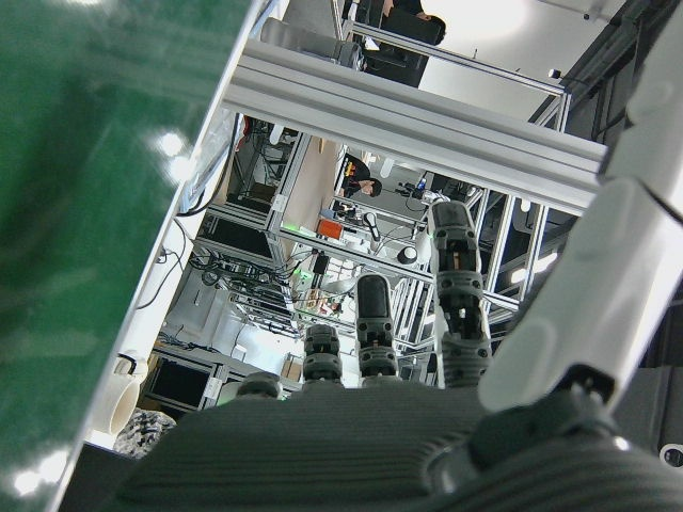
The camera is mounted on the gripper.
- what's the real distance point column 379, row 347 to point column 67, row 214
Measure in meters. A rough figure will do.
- Roughly 0.14 m.
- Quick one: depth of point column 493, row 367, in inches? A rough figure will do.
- Roughly 3 in.
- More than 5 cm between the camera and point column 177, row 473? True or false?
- True.
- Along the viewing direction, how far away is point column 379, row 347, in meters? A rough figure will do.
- Roughly 0.22 m.
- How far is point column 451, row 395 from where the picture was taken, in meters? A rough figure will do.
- Roughly 0.10 m.
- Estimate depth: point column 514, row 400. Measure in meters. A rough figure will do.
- Roughly 0.08 m.
